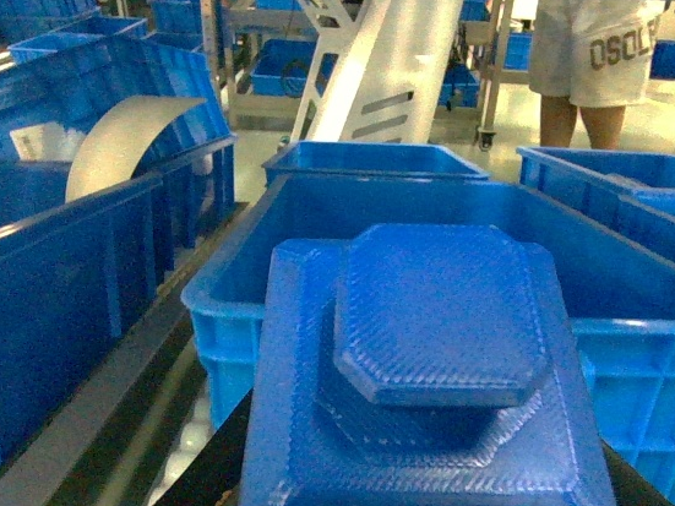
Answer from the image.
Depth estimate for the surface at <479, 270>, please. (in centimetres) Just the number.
6.5
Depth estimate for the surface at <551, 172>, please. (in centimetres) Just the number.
88.5
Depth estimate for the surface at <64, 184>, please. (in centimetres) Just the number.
62.5
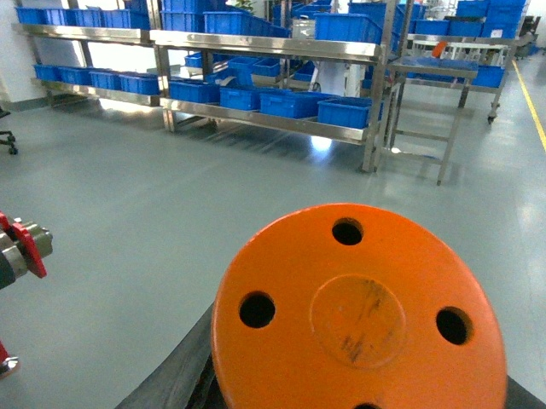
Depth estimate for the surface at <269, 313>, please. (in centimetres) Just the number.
8.2
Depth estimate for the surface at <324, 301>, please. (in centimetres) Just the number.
7.8
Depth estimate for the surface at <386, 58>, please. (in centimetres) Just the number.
221.4
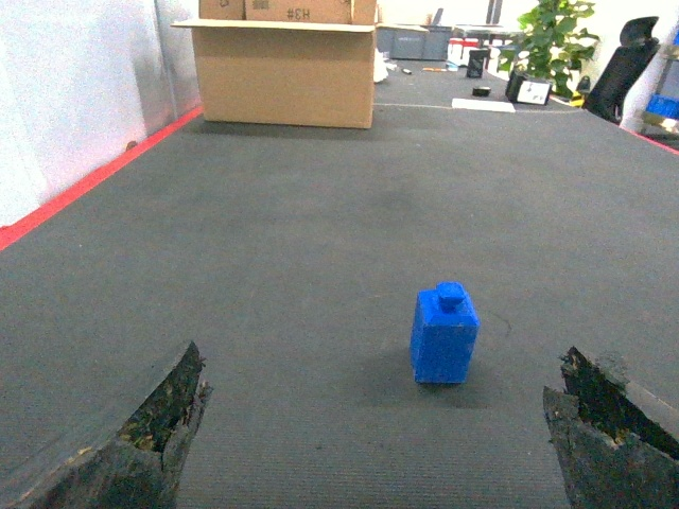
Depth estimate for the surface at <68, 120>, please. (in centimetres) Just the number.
76.3
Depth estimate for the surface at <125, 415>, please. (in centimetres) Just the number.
7.3
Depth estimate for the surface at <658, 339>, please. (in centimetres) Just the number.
44.5
